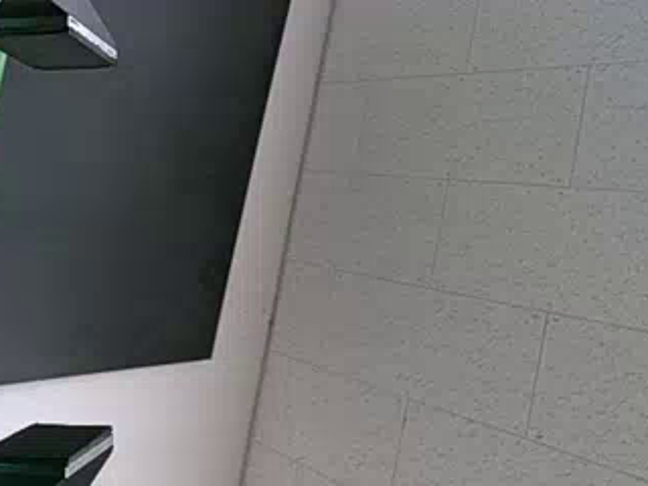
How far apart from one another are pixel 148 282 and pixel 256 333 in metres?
0.454

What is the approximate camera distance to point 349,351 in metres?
1.253

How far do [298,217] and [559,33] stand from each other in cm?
87.1

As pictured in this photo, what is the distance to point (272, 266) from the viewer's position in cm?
138.7

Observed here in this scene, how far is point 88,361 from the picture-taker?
3.006 ft

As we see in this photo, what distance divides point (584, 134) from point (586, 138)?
11mm

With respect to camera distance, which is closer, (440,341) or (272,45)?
(440,341)

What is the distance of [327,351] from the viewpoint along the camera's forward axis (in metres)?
1.295

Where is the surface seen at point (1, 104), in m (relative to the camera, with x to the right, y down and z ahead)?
(-0.528, -0.227, 0.728)

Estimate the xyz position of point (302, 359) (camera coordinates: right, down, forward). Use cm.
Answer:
(-6.4, 35.6, 133.6)

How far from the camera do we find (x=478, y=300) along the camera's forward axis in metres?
1.075

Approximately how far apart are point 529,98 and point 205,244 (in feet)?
2.926

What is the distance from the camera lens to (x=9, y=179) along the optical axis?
75.2cm

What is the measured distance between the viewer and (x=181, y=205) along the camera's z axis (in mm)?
1042

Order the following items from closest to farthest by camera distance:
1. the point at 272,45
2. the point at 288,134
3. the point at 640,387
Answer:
the point at 640,387, the point at 272,45, the point at 288,134

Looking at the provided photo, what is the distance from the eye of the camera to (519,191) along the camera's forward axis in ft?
3.471

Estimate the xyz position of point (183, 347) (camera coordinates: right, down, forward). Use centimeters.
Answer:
(-35.6, 26.5, 111.7)

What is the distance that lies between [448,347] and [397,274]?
23.5 centimetres

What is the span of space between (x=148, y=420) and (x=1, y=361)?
0.403 m

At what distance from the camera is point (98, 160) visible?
871 millimetres

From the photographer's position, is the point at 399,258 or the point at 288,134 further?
the point at 288,134

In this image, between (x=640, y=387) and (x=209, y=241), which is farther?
(x=209, y=241)

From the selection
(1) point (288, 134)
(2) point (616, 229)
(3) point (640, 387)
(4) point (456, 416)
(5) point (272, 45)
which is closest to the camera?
(3) point (640, 387)
